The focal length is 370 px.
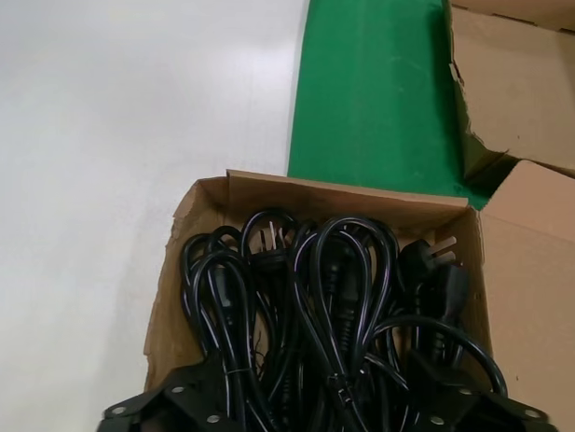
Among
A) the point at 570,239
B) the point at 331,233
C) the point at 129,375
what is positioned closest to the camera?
the point at 331,233

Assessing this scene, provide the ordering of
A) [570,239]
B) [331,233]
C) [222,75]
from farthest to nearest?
1. [222,75]
2. [570,239]
3. [331,233]

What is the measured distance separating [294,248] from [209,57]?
232 millimetres

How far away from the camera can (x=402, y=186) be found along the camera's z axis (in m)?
0.329

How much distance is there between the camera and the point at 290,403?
225 millimetres

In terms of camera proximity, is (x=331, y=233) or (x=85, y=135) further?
(x=85, y=135)

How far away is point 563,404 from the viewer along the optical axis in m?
0.237

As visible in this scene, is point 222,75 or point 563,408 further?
point 222,75

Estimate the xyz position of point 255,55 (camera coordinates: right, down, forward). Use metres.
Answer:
(-0.032, -0.160, 0.365)

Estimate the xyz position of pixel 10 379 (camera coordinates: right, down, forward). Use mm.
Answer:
(-179, 106, 234)

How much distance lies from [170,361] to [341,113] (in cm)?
25.9

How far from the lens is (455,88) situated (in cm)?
35.3

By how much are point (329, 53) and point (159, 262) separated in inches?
10.49

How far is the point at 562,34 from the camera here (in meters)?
0.442

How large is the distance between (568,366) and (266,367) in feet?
0.688

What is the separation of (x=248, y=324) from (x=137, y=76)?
251 mm

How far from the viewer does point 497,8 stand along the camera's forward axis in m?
0.428

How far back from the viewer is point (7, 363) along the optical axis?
0.237m

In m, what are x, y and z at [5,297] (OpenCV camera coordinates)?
(-0.197, 0.057, 0.252)

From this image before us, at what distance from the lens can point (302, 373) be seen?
231mm

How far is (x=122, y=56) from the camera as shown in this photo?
344mm

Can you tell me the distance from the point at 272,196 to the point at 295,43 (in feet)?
0.663

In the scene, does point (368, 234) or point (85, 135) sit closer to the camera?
point (368, 234)
